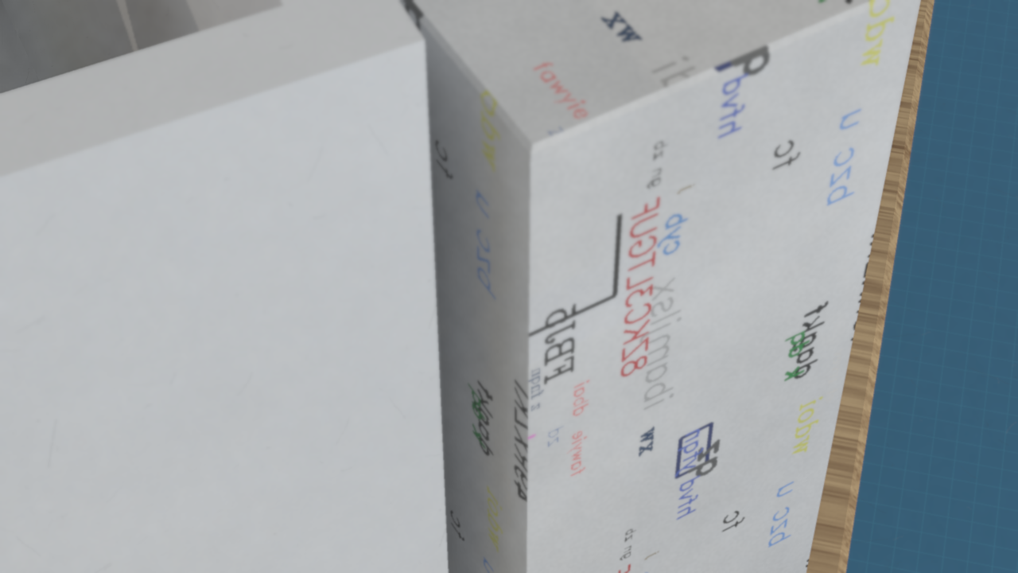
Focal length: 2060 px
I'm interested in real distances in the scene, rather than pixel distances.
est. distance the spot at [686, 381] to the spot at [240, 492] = 76mm
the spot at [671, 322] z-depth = 324mm
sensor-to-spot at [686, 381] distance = 339mm
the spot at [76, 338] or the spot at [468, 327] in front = the spot at [76, 338]
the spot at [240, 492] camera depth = 315mm
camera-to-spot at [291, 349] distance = 296mm
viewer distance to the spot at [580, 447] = 335mm
